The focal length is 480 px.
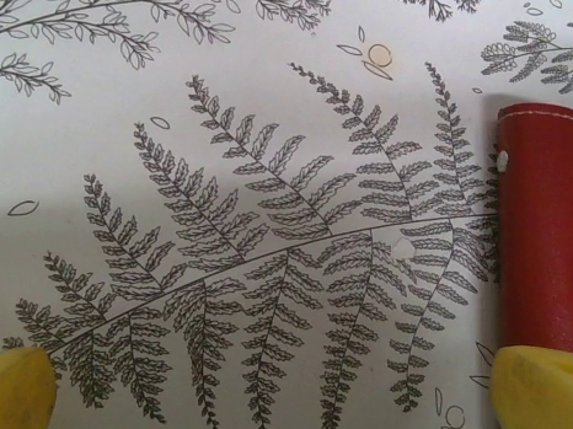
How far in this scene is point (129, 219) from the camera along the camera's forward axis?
0.12 m

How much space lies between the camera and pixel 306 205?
13.0 centimetres

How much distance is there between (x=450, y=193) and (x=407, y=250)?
2.2cm

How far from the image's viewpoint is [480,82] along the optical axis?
15.0 centimetres

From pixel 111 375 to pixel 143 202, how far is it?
42mm

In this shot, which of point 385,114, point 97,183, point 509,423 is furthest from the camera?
point 385,114

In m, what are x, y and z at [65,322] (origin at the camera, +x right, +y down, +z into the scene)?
(-0.052, 0.025, 0.113)

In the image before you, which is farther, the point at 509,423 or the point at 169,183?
the point at 169,183

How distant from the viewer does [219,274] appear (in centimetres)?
12.3

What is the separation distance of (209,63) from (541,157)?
0.340 ft

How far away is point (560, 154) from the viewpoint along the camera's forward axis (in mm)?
150

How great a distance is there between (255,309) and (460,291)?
0.195 ft

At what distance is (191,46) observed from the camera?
0.13m

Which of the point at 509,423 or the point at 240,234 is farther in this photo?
the point at 240,234

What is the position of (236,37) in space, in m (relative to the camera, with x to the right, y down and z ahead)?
(-0.014, -0.050, 0.132)

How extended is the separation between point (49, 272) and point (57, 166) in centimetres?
2.6

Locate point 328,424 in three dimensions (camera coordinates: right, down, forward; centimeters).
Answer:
(1.1, 5.3, 12.4)

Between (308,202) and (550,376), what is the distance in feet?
0.23

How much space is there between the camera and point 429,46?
14.7 centimetres

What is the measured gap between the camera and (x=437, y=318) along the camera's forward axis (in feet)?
0.44

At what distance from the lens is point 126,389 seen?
4.49 inches

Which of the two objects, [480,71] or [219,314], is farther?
[480,71]

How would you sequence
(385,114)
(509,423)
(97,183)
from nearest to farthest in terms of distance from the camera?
1. (509,423)
2. (97,183)
3. (385,114)
